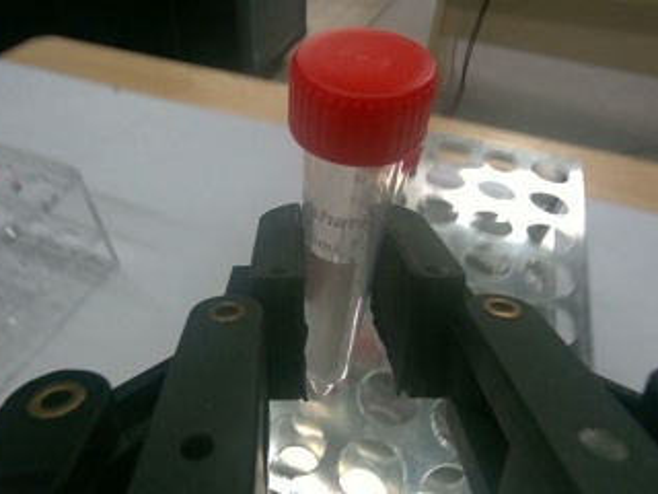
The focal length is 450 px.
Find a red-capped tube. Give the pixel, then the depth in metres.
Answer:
(354, 196), 0.067 metres

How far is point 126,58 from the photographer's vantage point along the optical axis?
494mm

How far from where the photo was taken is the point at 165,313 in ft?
0.802

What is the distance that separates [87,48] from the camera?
507 millimetres

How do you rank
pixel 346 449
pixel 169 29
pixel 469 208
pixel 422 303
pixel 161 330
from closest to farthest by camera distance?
pixel 422 303, pixel 346 449, pixel 469 208, pixel 161 330, pixel 169 29

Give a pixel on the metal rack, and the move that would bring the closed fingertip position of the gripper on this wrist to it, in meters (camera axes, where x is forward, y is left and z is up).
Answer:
(496,217), offset (0.091, -0.072, 0.020)

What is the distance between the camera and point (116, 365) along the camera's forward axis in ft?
0.725

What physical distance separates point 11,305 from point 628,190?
0.437 meters

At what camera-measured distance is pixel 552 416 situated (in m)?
0.052

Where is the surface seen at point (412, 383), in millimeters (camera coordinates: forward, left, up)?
(84, -15, -25)

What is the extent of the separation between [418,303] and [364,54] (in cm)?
4.0

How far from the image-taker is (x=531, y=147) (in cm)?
40.6

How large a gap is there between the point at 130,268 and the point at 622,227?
1.064 feet

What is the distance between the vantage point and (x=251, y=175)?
0.331 m

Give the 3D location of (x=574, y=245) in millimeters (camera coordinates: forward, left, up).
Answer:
(193, -103, 0)

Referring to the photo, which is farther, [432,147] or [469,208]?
[432,147]

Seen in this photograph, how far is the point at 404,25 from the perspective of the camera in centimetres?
235.2

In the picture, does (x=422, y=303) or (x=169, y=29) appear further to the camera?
(x=169, y=29)

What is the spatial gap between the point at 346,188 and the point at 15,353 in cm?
22.8
